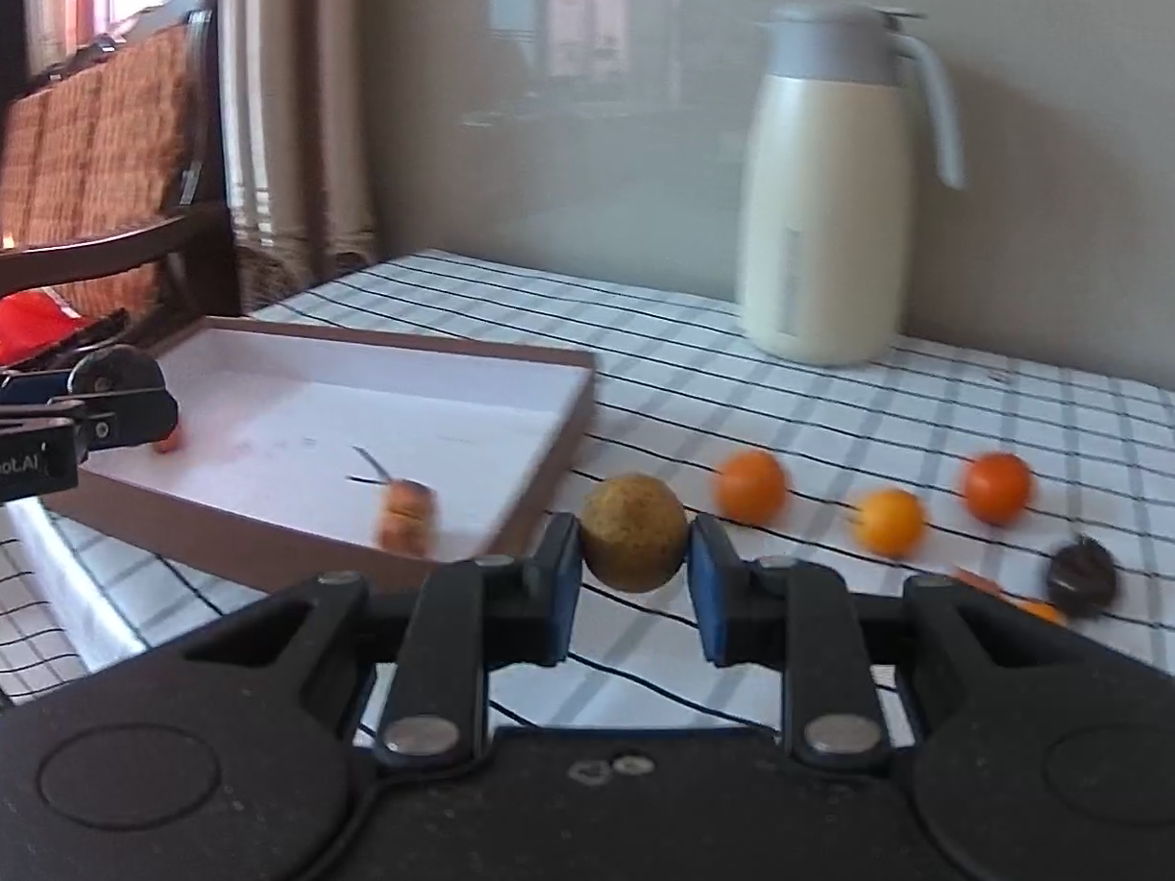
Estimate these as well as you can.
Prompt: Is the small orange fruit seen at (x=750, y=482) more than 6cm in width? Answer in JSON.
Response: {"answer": false}

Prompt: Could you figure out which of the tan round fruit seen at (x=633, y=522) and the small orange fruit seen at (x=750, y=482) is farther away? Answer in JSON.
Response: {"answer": "small orange fruit"}

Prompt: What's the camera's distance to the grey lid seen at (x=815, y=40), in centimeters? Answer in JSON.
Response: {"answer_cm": 46.9}

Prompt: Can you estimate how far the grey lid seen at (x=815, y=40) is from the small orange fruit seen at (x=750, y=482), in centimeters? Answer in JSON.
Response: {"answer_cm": 32.1}

